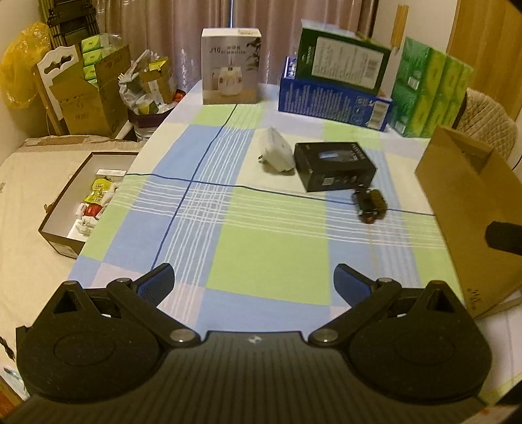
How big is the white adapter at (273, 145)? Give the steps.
Actual span ≈ 7.8 cm
Endpoints: (271, 127), (278, 173)
Span in pixels = √((278 − 271)² + (173 − 127)²) = 47 px
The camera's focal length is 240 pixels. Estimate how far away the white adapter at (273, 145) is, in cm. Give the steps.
Distance = focal length × actual span / span in pixels = 240 × 7.8 / 47 = 39.8 cm
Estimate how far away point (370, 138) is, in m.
0.515
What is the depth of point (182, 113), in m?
0.524
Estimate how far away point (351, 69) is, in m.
0.443
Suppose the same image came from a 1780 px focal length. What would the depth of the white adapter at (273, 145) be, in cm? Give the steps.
Distance = focal length × actual span / span in pixels = 1780 × 7.8 / 47 = 295.4 cm
